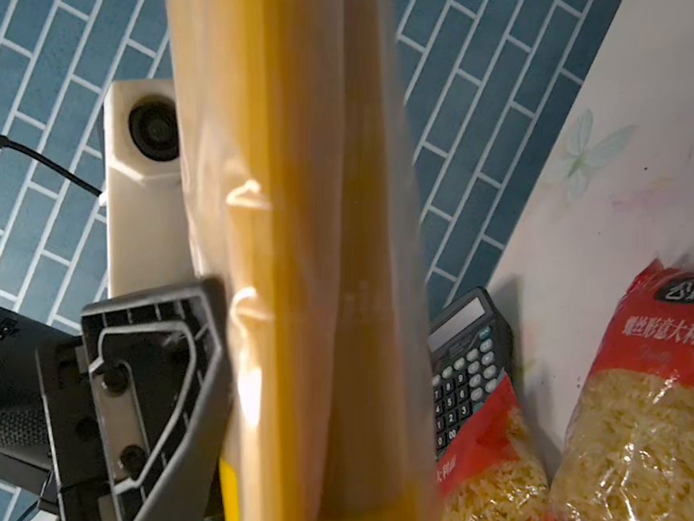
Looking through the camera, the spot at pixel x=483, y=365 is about 55.9 cm away.
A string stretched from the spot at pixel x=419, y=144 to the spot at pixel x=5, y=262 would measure 51.5 cm.
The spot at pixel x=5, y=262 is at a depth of 57.9 cm.
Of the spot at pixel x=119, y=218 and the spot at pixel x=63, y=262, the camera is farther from the spot at pixel x=63, y=262.
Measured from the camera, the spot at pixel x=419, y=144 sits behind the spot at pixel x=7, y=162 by 11.9 cm.
